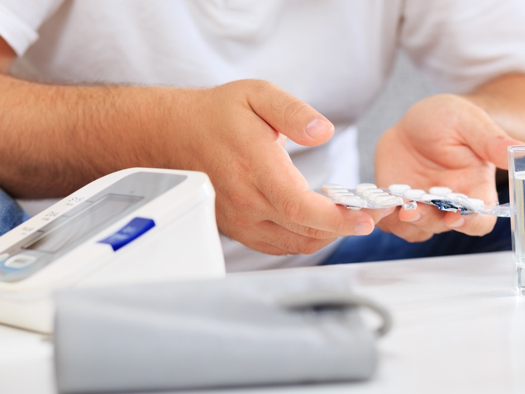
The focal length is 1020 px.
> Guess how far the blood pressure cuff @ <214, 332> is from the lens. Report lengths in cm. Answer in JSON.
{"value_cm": 45}
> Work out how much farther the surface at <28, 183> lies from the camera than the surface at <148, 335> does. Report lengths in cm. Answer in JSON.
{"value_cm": 38}
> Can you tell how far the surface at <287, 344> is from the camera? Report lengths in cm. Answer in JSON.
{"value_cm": 45}
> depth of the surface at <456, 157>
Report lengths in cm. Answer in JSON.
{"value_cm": 84}
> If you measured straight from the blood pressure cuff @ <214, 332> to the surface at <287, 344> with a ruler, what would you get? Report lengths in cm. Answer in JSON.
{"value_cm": 3}
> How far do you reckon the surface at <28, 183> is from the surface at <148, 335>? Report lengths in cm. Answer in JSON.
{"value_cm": 42}
